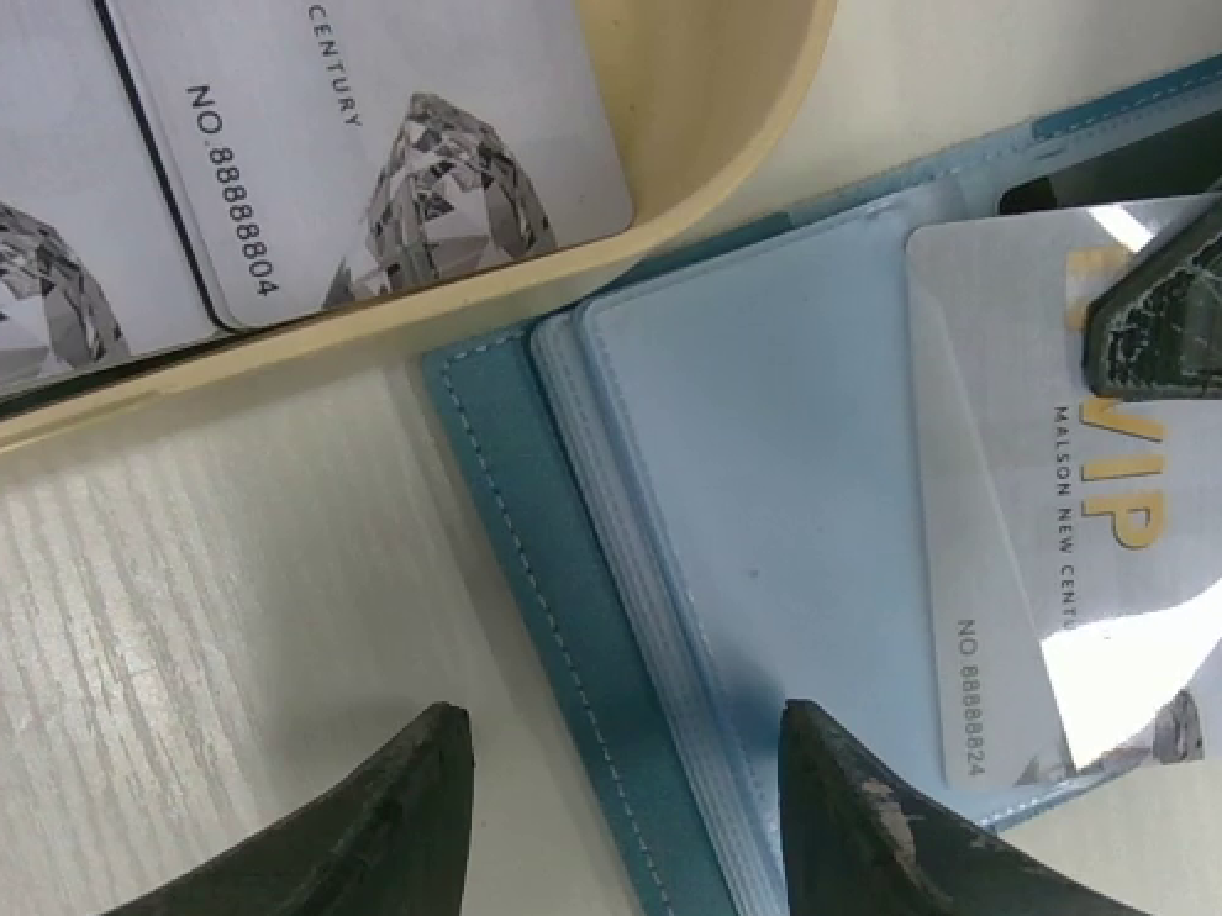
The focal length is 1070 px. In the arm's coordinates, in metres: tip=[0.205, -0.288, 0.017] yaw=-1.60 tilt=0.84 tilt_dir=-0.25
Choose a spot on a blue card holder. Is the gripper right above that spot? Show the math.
Blue card holder: at (556, 396)
Going straight down, the gripper lands at: (620, 727)
Gap right in the image ~ -0.009 m
Gap up in the image ~ 0.046 m
Image right, in the arm's axes = (cos(yaw), sin(yaw)) = (cos(-1.60), sin(-1.60)) = (-0.029, -1.000)
Image up, in the arm's axes = (-sin(yaw), cos(yaw)) = (1.000, -0.029)
Move = gap right * image right + gap up * image up = -0.009 * (-0.029, -1.000) + 0.046 * (1.000, -0.029) = (0.046, 0.008) m
Goal = tip + move = (0.205, -0.288) + (0.046, 0.008) = (0.251, -0.280) m
Distance to move = sqrt(0.046**2 + 0.008**2) = 0.047 m
Lined up (within 0.02 m)? 0.047 >= 0.02, so no
